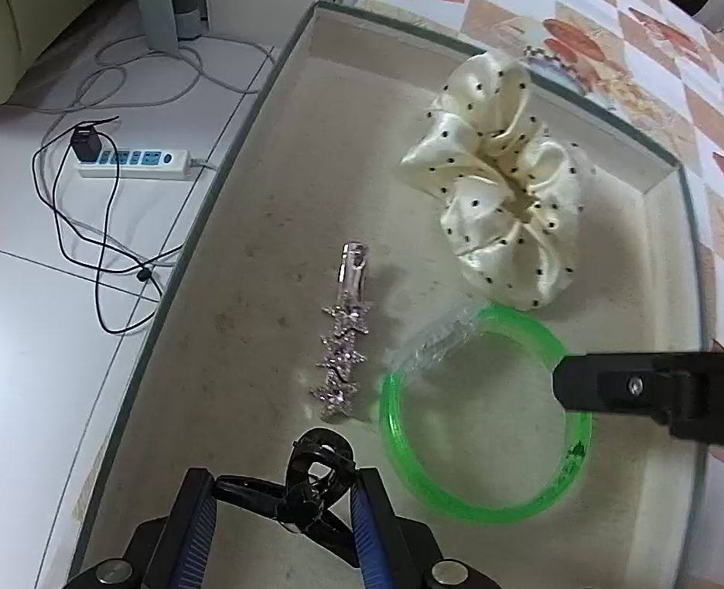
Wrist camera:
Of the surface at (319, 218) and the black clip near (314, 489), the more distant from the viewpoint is the surface at (319, 218).
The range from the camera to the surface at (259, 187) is 18.8 cm.
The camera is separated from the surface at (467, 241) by 17.7 cm.
